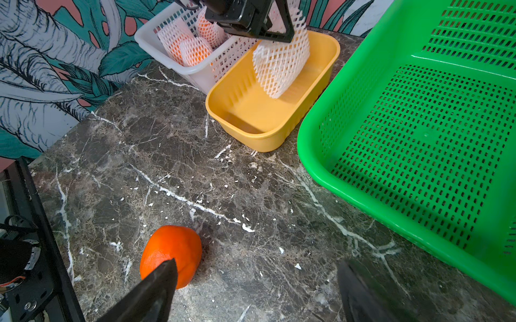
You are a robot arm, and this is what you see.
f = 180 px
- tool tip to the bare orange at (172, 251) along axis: 9.0cm
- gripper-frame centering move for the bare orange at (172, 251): 10.2cm to the left / 9.7cm down
